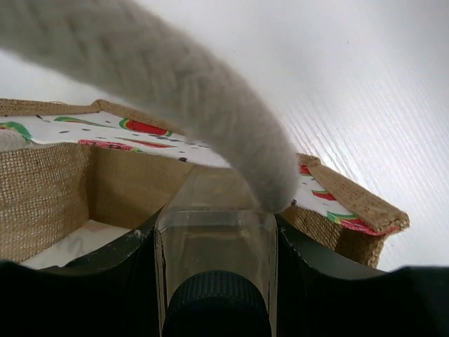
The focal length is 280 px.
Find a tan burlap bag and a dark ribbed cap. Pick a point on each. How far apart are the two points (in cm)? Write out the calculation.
Tan burlap bag: at (59, 186), depth: about 20.8 cm
Dark ribbed cap: at (217, 303), depth: about 8.1 cm
Gap in the image plane: about 12.7 cm
Depth gap = 20.8 - 8.1 = 12.7 cm
Total distance = sqrt(gap in the image plane^2 + depth gap^2) = sqrt(12.7^2 + 12.7^2) = 18.0 cm
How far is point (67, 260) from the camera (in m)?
0.205
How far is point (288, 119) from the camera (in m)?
0.249
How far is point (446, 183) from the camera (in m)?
0.241
